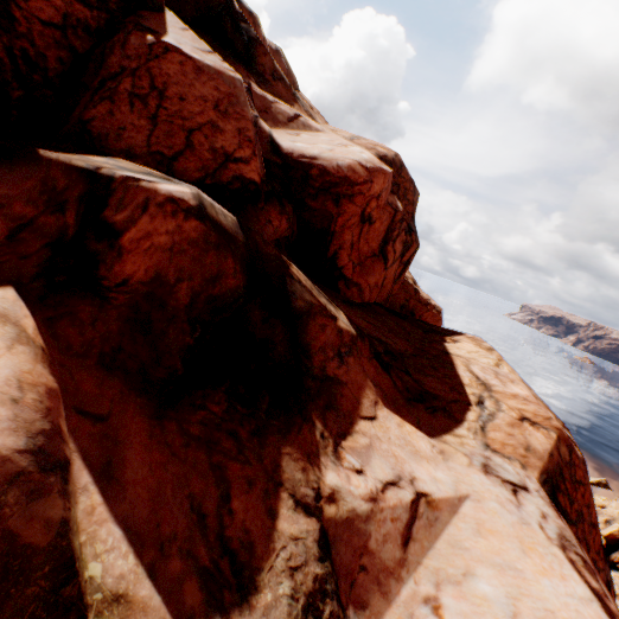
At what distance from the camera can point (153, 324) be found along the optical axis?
7.40 m

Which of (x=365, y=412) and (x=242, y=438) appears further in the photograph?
(x=365, y=412)

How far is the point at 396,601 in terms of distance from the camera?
7105 millimetres

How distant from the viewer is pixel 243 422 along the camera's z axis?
24.3 ft

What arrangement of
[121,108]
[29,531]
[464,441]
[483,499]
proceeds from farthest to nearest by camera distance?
[464,441] > [121,108] > [483,499] > [29,531]

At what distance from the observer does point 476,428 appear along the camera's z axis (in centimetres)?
1147

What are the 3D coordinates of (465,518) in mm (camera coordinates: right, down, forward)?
(3503, 4705, 8663)

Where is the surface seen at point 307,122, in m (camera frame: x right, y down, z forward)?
(-0.10, -8.50, 17.18)

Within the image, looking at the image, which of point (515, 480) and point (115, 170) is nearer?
point (115, 170)

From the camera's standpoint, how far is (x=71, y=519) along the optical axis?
4.13 meters

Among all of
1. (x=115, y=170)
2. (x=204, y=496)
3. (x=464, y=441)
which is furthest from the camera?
(x=464, y=441)

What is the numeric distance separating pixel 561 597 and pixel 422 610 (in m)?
2.89

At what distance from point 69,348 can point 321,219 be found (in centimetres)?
980

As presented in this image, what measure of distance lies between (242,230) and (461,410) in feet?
28.2

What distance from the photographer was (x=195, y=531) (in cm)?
556

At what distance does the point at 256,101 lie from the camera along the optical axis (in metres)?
15.5

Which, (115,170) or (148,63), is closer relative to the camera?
(115,170)

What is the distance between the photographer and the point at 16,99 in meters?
9.87

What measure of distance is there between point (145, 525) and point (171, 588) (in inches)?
32.6

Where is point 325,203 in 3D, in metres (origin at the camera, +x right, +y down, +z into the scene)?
(0.56, -3.84, 13.68)

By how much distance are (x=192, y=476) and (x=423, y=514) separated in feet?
16.9

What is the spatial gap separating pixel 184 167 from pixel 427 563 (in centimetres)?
1103

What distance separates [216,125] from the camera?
10.7 metres
